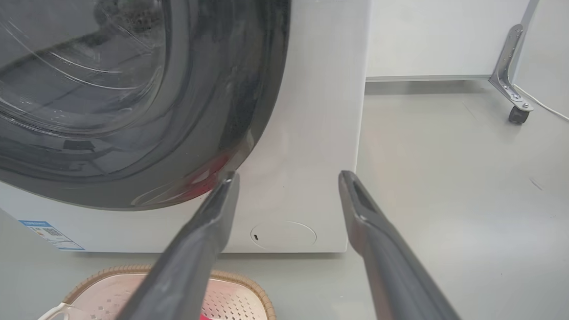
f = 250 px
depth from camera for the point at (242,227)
40.6 centimetres

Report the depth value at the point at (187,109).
24.8 centimetres

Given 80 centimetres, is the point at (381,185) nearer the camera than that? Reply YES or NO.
YES

